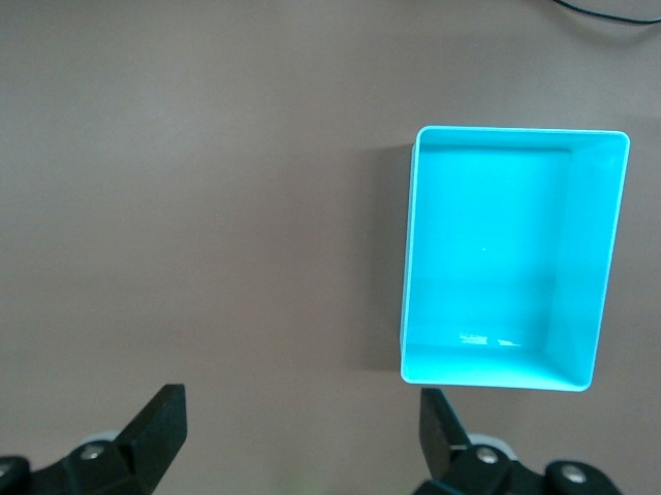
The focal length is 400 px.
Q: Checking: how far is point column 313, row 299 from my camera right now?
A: approximately 604 mm
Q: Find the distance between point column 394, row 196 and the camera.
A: approximately 570 mm
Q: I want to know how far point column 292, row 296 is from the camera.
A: approximately 604 mm
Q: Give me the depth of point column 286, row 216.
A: approximately 582 mm
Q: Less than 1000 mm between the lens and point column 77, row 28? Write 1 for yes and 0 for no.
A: 1
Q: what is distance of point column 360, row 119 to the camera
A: approximately 553 mm
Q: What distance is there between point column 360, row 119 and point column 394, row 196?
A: approximately 117 mm
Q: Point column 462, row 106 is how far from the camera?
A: approximately 543 mm
